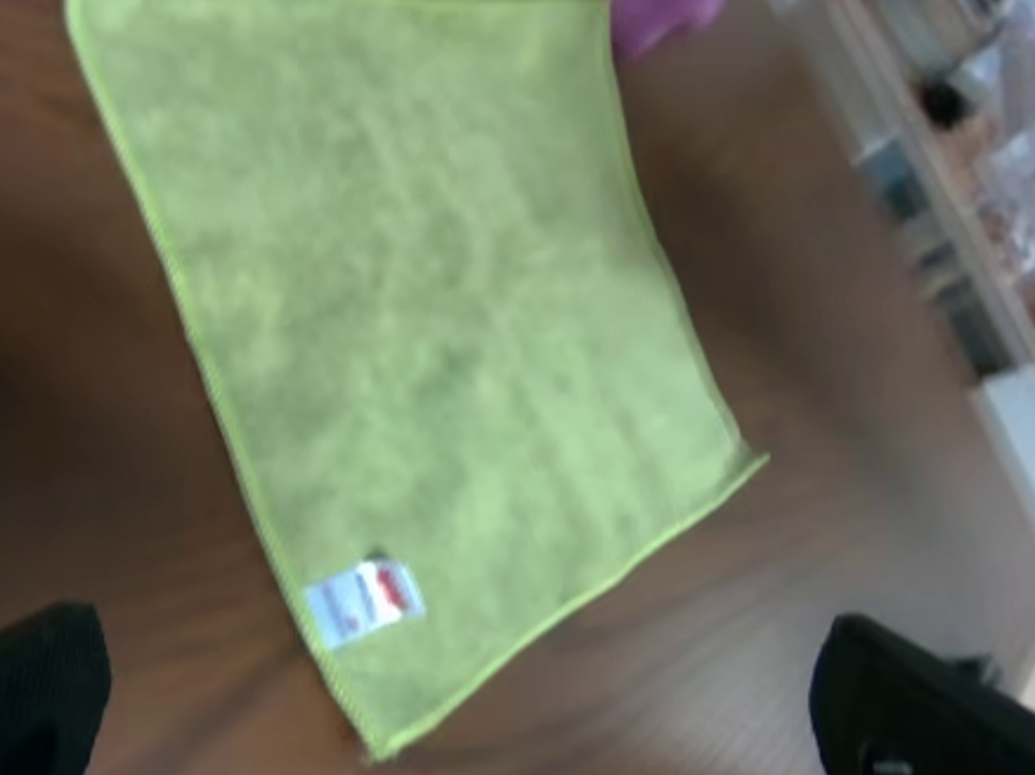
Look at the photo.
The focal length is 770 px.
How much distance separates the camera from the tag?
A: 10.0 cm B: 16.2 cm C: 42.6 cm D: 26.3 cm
D: 26.3 cm
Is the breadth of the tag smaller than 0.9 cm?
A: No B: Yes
A: No
